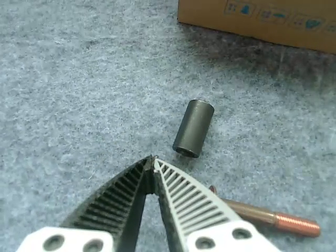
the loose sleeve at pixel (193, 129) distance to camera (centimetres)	14.6
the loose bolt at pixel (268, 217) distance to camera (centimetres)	13.7
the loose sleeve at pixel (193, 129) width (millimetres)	17
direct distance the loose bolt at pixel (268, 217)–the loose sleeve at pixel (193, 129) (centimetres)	6.6
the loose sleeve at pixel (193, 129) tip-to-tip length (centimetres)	3.6
